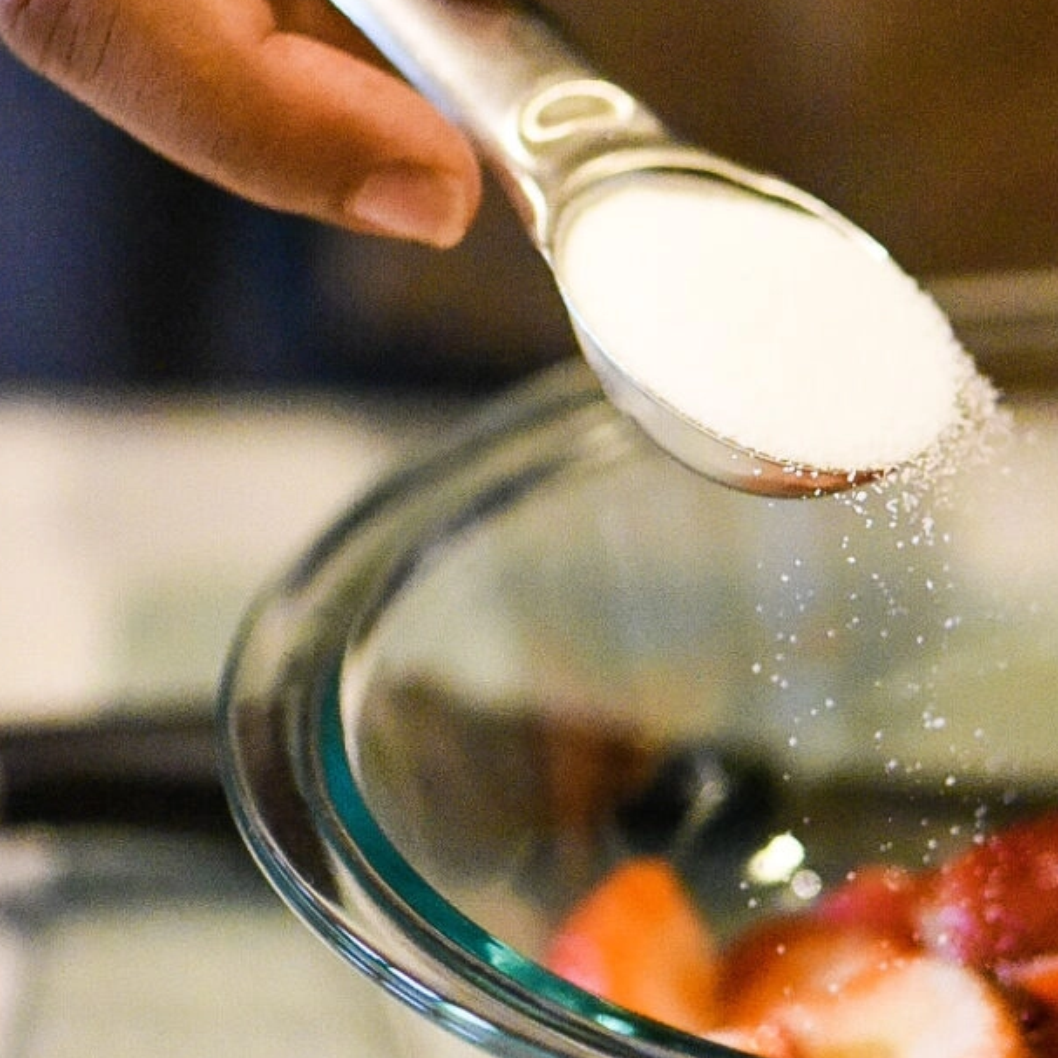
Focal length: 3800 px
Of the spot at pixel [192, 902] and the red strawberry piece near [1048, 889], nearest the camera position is the red strawberry piece near [1048, 889].
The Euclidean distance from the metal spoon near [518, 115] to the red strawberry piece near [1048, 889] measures 0.099 m.
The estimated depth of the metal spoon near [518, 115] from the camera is 0.396 m.
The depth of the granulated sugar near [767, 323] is 0.394 m.
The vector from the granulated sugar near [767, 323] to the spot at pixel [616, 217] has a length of 0.019 m.
